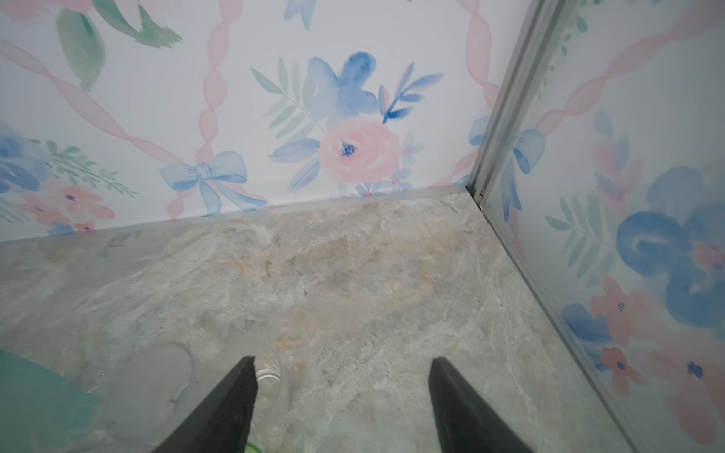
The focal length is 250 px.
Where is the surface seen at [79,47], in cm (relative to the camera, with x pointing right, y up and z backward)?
(-32.2, 20.5, -31.1)

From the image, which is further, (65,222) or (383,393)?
(65,222)

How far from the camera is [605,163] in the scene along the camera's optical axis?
28.5 cm

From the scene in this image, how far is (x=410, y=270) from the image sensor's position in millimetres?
378

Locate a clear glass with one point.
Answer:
(270, 376)

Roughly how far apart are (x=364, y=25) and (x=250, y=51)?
15.0 centimetres

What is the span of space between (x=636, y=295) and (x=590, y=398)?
113 mm

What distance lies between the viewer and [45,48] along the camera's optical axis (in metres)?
0.31

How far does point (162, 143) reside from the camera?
0.40 meters

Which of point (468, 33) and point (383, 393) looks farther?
point (468, 33)

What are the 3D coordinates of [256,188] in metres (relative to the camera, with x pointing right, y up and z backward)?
(-0.163, 0.065, -0.478)

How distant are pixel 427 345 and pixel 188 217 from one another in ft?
1.56

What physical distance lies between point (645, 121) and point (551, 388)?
0.27 metres

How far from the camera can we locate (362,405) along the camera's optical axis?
0.905 ft

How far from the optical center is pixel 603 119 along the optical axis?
283mm

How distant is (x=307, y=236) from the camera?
0.43 m

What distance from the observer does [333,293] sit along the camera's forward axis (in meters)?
0.36

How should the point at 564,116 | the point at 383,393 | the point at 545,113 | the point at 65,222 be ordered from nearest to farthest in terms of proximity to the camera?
the point at 383,393 < the point at 564,116 < the point at 545,113 < the point at 65,222
